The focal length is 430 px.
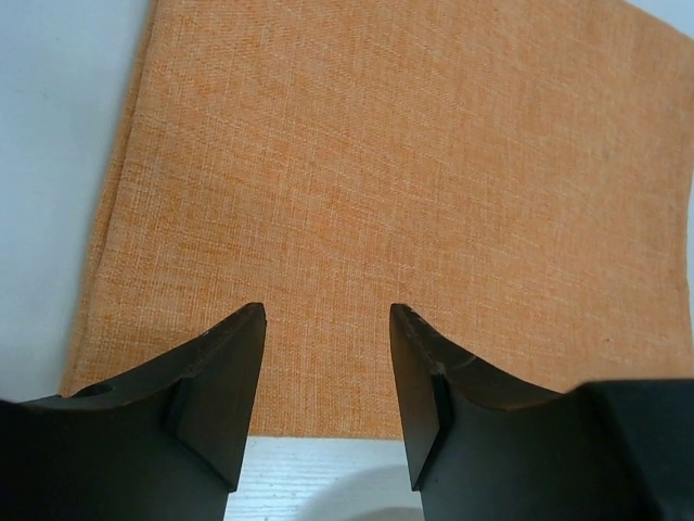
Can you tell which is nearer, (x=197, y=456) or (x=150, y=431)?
(x=150, y=431)

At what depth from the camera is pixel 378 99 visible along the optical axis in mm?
263

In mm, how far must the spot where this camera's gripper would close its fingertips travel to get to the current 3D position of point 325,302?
87

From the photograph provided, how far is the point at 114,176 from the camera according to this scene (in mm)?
196

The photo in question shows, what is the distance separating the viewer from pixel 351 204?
25.0 centimetres

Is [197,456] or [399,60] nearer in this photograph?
[197,456]

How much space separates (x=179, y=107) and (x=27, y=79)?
2.64 inches

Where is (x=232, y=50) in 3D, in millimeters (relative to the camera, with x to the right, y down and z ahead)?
(-61, -113, 220)

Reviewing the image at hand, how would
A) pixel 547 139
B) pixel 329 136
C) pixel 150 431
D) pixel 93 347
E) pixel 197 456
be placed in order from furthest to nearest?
1. pixel 547 139
2. pixel 329 136
3. pixel 93 347
4. pixel 197 456
5. pixel 150 431

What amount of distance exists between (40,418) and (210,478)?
0.060m

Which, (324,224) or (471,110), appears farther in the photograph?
(471,110)

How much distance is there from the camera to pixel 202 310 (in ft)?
0.670

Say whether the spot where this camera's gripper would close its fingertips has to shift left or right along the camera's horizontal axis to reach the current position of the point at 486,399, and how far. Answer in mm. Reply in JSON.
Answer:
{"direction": "right", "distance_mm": 28}

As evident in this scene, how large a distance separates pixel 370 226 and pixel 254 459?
0.145 metres

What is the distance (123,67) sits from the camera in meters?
0.210

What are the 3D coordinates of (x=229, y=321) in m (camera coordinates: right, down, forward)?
(-0.035, 0.016, 0.123)

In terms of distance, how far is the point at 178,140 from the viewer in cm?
20.3

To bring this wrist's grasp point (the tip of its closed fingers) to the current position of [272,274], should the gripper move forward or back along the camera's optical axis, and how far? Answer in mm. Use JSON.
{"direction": "forward", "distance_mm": 75}

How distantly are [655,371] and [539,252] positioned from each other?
0.509ft

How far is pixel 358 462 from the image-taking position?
25.0 cm

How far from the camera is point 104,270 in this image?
18.2cm

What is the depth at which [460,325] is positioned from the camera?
27.4cm

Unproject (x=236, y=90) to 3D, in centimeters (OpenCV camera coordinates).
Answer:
(-5.9, -9.2, 22.1)

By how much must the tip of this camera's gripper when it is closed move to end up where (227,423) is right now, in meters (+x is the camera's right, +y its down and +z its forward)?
(-0.025, 0.023, -0.044)

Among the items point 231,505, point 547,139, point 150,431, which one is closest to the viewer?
point 150,431

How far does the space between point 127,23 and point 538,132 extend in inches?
10.92

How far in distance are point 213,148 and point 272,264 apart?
6.6 centimetres
